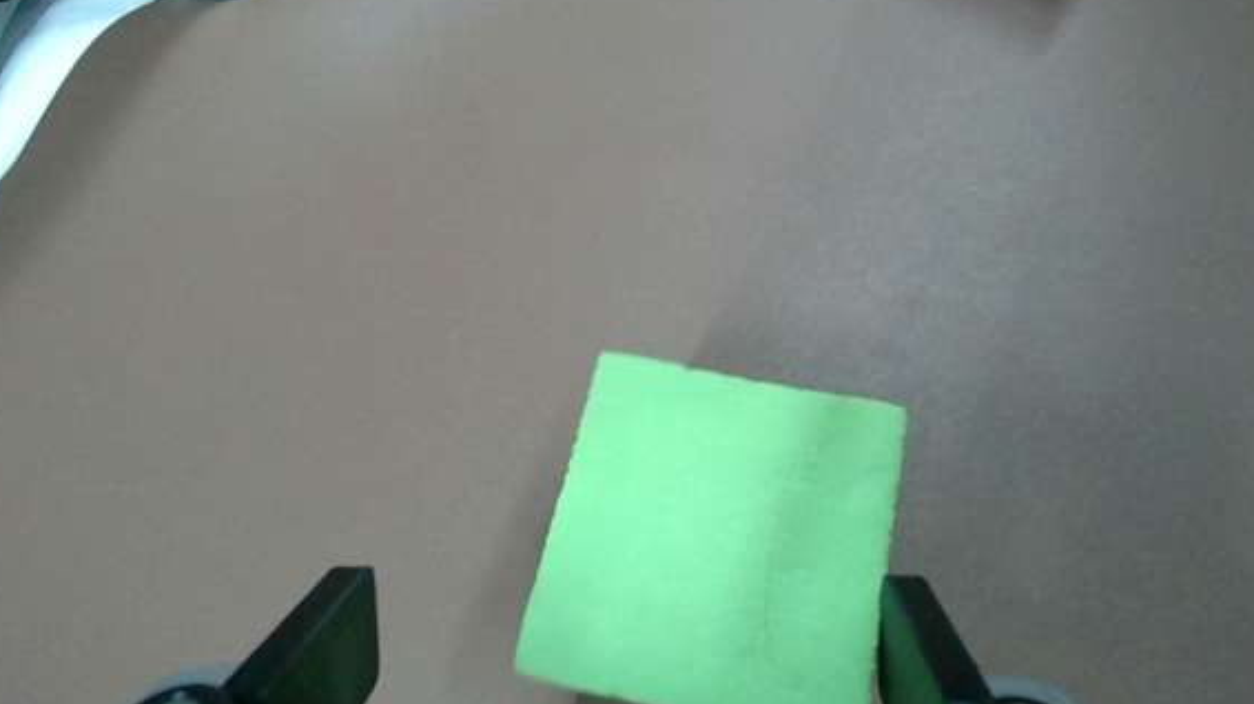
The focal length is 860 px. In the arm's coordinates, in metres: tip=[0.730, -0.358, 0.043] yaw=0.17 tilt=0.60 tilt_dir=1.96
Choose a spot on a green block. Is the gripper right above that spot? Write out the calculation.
Green block: pixel (721, 563)
Going straight down, the gripper lands at: (628, 619)
Offset right in the image ≈ 0.020 m
Offset up in the image ≈ 0.006 m
Image right, in the arm's axes = (cos(yaw), sin(yaw)) = (cos(0.17), sin(0.17)) = (0.986, 0.169)
Image up, in the arm's axes = (-sin(yaw), cos(yaw)) = (-0.169, 0.986)
Move = offset right × image right + offset up × image up = 0.020 × (0.986, 0.169) + 0.006 × (-0.169, 0.986) = (0.019, 0.009) m
New position = tip + move = (0.730, -0.358) + (0.019, 0.009) = (0.749, -0.349) m
Distance to move = √(0.019² + 0.009²) = 0.021 m
Lined up (within 0.02 m)? 0.021 ≥ 0.02, so no
